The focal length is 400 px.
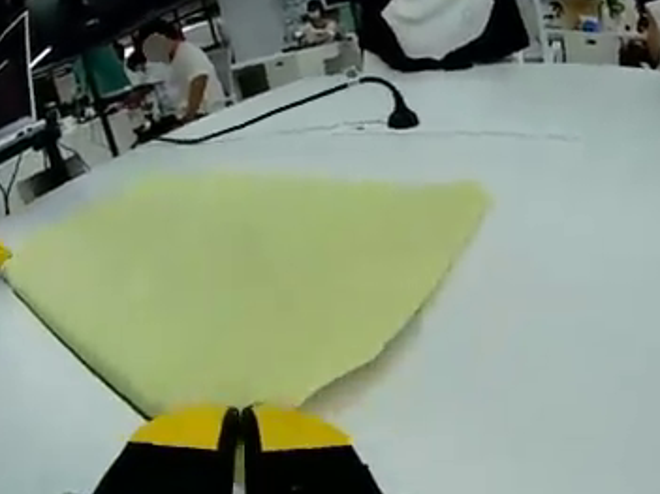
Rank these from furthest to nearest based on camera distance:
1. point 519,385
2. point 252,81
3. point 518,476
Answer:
1. point 252,81
2. point 519,385
3. point 518,476

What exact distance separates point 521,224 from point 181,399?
0.207m

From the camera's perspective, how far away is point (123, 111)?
1978mm

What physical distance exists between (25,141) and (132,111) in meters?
1.672

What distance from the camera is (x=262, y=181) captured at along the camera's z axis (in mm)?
361

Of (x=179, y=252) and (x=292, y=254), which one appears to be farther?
(x=179, y=252)

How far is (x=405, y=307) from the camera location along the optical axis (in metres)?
0.178

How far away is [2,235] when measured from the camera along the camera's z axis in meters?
0.398

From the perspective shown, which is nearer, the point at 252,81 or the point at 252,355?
the point at 252,355

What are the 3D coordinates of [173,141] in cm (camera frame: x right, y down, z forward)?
(-26.8, -18.5, 63.6)

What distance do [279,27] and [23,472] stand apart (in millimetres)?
6542

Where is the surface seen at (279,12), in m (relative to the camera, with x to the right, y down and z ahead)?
(-0.636, -3.680, 5.417)

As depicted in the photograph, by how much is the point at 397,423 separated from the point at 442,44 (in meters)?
0.993

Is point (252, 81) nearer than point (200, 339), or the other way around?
point (200, 339)

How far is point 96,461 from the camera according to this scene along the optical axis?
121mm

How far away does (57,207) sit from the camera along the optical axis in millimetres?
452

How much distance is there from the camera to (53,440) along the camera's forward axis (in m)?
0.127

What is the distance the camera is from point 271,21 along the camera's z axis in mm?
5538

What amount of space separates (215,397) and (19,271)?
10.67 inches

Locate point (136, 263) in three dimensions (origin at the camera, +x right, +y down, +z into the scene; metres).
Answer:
(-0.134, 0.013, 0.253)

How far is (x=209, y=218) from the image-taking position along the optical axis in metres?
0.301

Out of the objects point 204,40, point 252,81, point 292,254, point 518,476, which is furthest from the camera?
point 204,40

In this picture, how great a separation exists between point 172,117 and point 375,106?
2.044 meters
